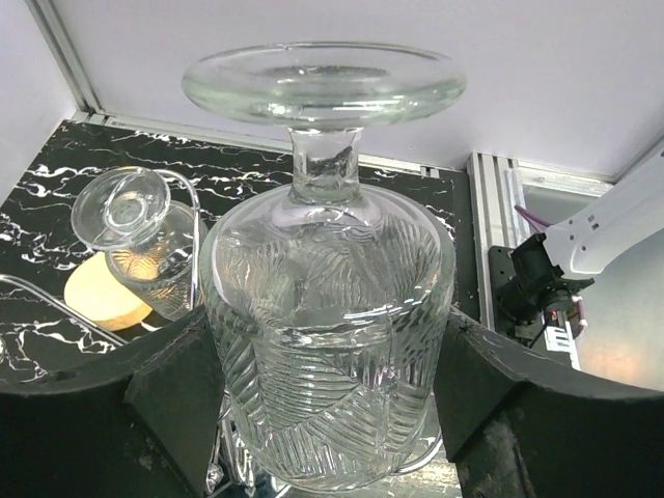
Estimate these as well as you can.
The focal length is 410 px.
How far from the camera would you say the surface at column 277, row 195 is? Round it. approx. 11 cm
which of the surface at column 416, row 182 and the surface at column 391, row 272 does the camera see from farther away the surface at column 416, row 182
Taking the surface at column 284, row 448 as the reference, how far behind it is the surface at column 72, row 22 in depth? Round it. approx. 52 cm
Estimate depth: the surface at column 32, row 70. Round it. approx. 63 cm
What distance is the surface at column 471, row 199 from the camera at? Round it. approx. 73 cm
